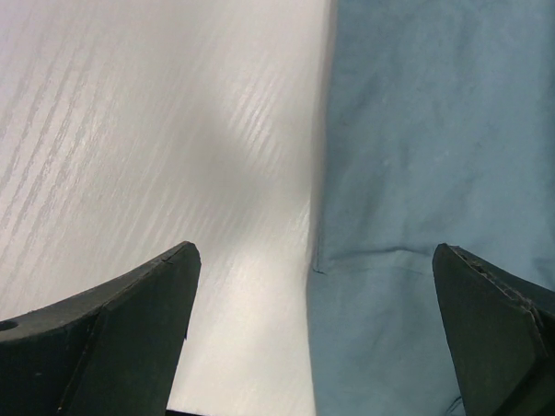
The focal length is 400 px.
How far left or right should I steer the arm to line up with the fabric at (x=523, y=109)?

Right by 11.2 centimeters.

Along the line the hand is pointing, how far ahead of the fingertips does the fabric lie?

Approximately 10.0 centimeters.

